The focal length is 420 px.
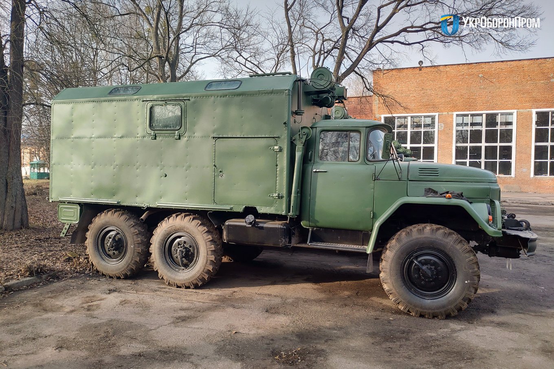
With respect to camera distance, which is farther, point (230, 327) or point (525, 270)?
point (525, 270)

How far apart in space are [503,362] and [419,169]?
107 inches

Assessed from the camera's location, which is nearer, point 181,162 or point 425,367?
point 425,367

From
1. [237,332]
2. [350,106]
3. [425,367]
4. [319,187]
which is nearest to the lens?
[425,367]

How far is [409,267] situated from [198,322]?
2.88 meters

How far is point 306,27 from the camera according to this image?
20969 millimetres

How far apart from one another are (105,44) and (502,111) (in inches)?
1033

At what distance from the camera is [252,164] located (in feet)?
21.6

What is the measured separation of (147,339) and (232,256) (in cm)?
395

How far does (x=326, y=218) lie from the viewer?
639cm

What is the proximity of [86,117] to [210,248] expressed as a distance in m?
3.32

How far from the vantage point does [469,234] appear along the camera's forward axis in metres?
6.21

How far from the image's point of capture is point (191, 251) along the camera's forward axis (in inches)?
272

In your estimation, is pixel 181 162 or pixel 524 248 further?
pixel 181 162

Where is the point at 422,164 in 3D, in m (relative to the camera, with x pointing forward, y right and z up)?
(6.12, 2.10, 0.28)

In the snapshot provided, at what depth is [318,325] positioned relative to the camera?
5246 mm

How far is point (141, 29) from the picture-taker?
20438mm

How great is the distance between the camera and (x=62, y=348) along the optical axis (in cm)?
448

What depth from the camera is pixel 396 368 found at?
407 cm

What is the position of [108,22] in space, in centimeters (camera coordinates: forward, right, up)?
(1577, -626, 603)

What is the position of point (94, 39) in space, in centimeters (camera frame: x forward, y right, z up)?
(1135, -489, 389)

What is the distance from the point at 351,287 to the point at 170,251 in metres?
3.08

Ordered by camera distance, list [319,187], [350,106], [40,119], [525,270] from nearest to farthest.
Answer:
[319,187]
[525,270]
[40,119]
[350,106]
